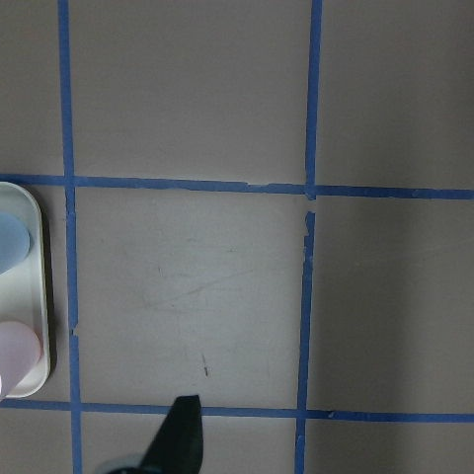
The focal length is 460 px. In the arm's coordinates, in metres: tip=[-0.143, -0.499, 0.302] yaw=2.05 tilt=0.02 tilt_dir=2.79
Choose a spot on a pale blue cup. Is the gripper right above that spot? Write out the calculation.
Pale blue cup: pixel (7, 237)
Going straight down, the gripper lands at: (312, 265)
Error right in the picture ≈ -0.281 m
Error up in the picture ≈ 0.039 m
Picture right, in the arm's axes = (cos(yaw), sin(yaw)) = (cos(2.05), sin(2.05)) = (-0.461, 0.887)
Picture up, in the arm's axes = (-sin(yaw), cos(yaw)) = (-0.887, -0.461)
Move = error right × picture right + error up × picture up = -0.281 × (-0.461, 0.887) + 0.039 × (-0.887, -0.461) = (0.095, -0.267) m
Goal = tip + move = (-0.143, -0.499) + (0.095, -0.267) = (-0.048, -0.766) m
Distance to move = √(0.095² + (-0.267)²) = 0.283 m
Lined up (within 0.02 m)? 0.283 ≥ 0.02, so no
